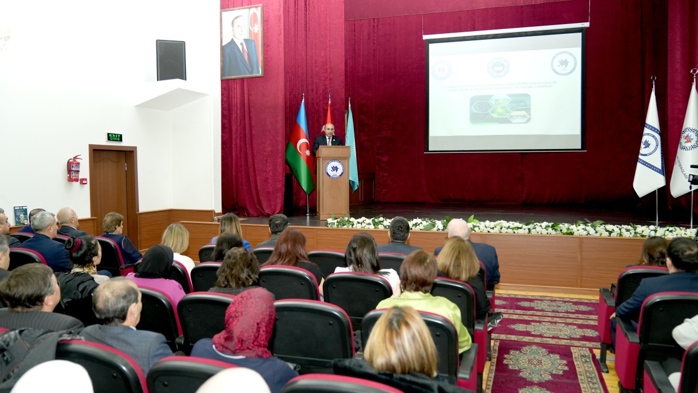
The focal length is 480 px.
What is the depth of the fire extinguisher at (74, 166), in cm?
665.6
